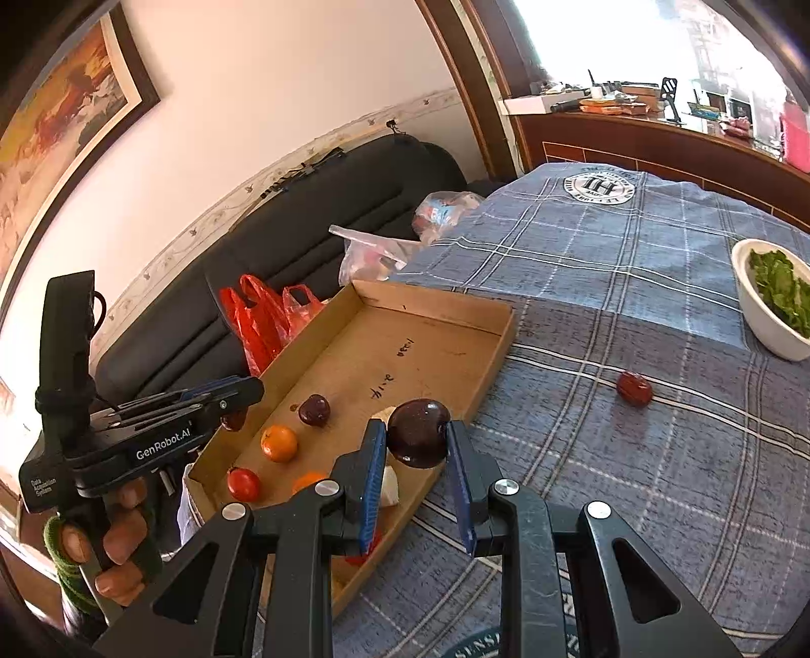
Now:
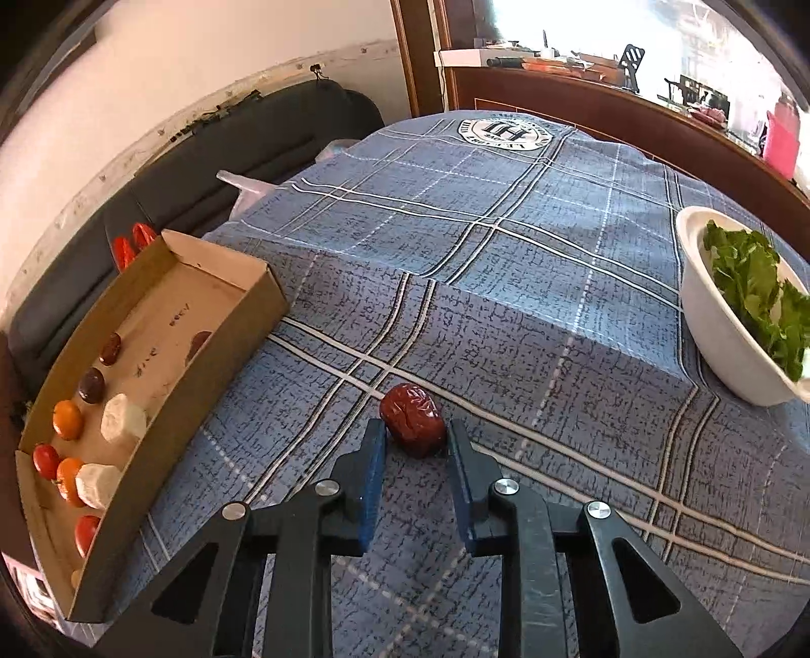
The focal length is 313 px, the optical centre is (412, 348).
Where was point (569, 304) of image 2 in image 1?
[681, 319]
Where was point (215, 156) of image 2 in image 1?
[313, 210]
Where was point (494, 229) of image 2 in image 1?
[628, 275]
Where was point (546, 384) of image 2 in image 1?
[680, 364]
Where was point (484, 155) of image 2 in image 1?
[594, 211]
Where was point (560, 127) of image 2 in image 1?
[635, 175]
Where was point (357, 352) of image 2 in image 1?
[578, 359]
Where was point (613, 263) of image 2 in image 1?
[698, 288]
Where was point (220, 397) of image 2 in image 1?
[485, 400]
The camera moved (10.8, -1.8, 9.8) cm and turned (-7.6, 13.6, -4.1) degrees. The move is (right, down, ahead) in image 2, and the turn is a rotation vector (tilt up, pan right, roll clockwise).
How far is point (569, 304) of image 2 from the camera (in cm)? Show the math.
Match in image 1: (681, 319)
Lens distortion: too large to triangulate
Estimated depth ≈ 15.9 cm
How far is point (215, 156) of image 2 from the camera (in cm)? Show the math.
Match in image 1: (313, 210)
Lens distortion: too large to triangulate
Estimated depth ≈ 71.8 cm
